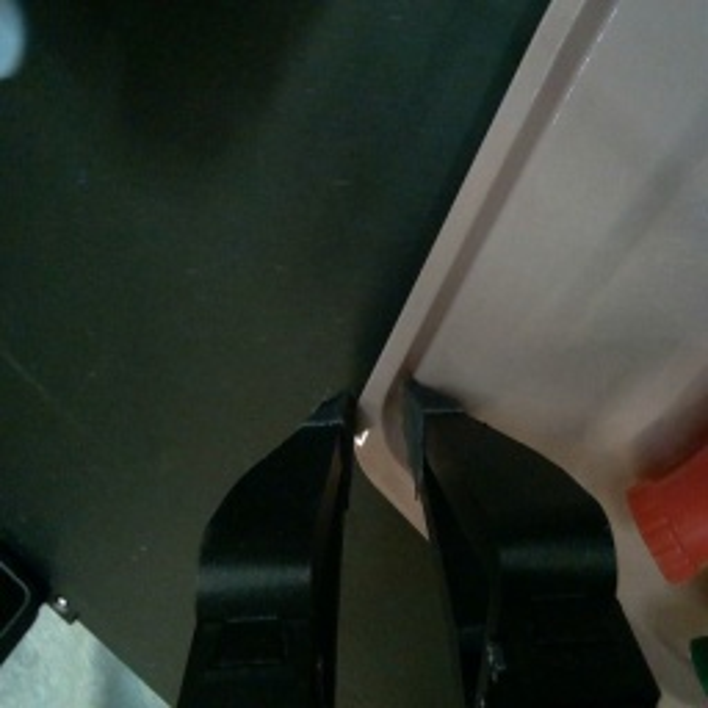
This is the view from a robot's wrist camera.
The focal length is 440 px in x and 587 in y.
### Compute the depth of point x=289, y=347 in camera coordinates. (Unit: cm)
15.9

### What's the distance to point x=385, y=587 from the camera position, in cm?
17.6

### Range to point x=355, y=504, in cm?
16.8

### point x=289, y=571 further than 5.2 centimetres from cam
yes

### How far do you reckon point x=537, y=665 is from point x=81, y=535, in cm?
23.8

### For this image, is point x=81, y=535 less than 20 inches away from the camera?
yes

